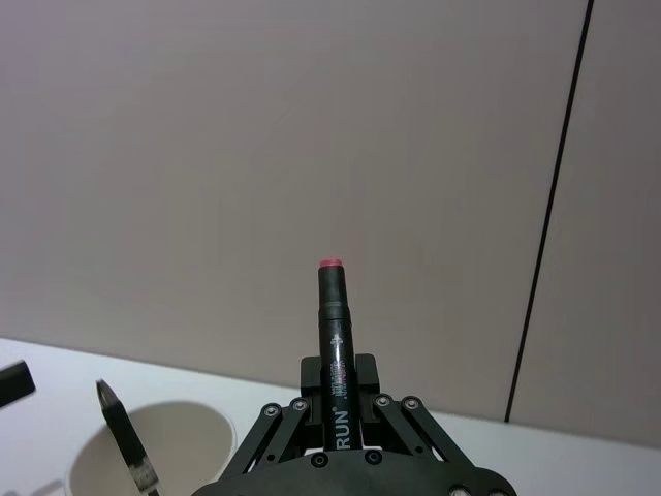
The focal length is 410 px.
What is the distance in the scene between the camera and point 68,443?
14.77 inches

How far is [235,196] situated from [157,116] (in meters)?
0.108

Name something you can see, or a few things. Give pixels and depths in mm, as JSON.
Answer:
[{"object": "pen holder", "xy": [165, 445], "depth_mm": 266}, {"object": "dark pen", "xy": [125, 441], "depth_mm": 242}]

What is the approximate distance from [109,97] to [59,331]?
304 millimetres

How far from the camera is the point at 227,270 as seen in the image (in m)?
0.435

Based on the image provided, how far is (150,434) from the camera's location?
0.262 meters

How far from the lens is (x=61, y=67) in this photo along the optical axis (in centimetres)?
39.8

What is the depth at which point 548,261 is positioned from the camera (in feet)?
1.193

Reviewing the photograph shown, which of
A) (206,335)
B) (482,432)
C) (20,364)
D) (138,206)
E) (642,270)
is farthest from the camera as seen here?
(206,335)

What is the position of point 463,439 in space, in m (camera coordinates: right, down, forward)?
(0.130, 0.184, 0.388)

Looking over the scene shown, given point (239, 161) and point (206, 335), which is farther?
point (206, 335)

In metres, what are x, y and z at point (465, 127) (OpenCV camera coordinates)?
(0.116, -0.102, 0.342)

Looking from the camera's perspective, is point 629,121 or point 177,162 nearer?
point 629,121

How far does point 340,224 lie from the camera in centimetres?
39.4

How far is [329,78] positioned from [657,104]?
0.837 ft

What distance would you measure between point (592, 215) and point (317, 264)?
0.249 meters

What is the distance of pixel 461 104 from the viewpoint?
1.106ft

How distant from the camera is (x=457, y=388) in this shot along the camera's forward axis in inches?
16.77
